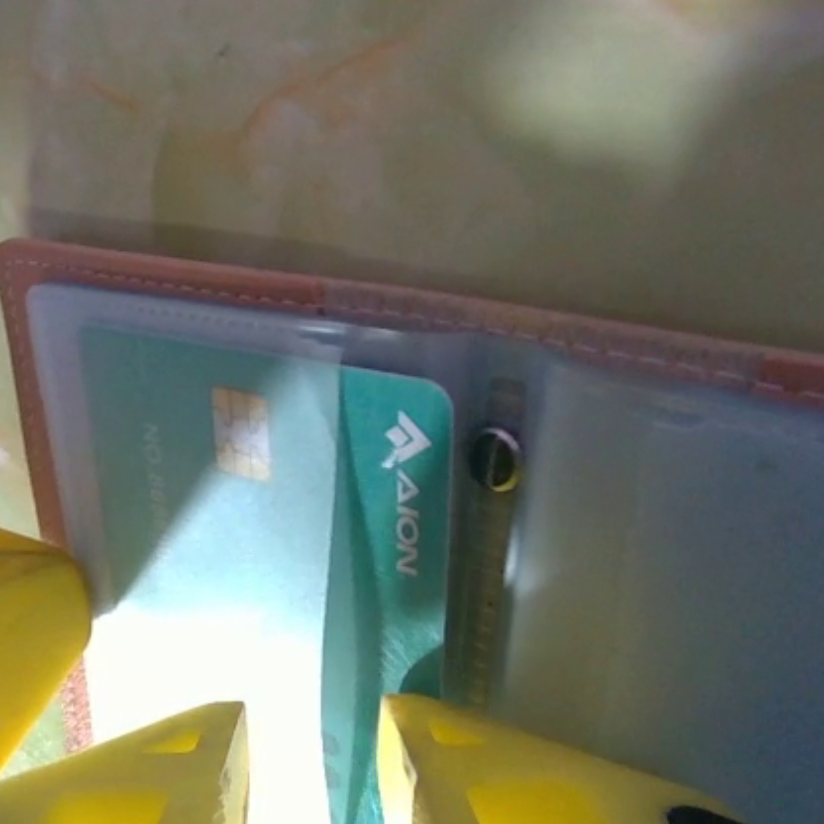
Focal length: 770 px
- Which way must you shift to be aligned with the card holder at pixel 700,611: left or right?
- right
